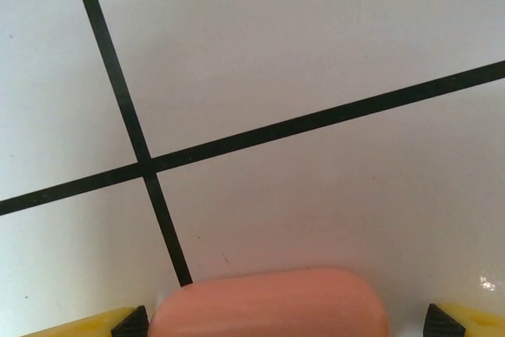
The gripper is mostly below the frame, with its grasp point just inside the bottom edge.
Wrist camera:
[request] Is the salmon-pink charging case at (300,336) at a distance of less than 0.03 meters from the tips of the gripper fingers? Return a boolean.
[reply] True
